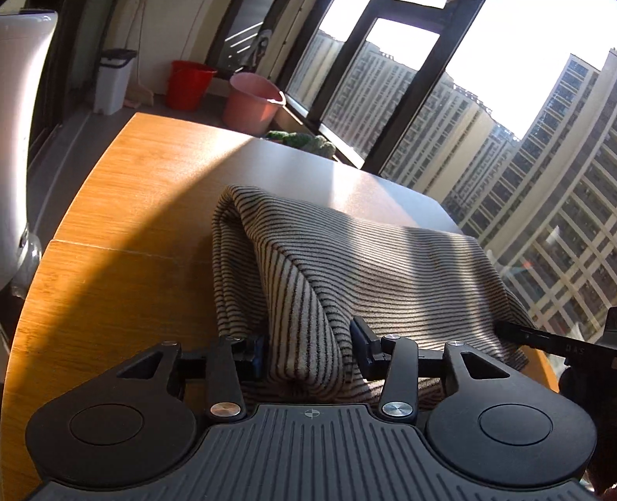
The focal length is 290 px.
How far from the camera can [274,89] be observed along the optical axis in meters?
1.906

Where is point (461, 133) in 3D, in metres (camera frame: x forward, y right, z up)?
(1.095, 0.678, 0.523)

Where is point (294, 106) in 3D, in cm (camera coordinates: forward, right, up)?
(199.7, -10.6, 107.4)

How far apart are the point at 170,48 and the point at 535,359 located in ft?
7.976

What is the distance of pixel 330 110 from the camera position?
1.782 meters

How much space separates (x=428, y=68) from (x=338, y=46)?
0.867 m

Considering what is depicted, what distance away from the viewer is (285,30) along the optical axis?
182.8cm

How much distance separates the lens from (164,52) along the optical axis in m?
1.535

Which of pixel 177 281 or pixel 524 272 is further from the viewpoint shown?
pixel 524 272

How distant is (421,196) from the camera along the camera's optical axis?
56.9cm

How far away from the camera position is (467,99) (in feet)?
3.418

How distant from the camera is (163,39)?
1458 mm

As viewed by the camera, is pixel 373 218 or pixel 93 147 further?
pixel 93 147

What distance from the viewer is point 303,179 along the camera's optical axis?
1.207 ft

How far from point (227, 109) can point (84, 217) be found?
6.221 feet

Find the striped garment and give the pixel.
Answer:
[349,262]

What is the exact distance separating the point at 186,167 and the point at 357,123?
1.538 meters

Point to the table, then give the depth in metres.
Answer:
(115, 231), 0.173 metres

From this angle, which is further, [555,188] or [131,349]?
[555,188]
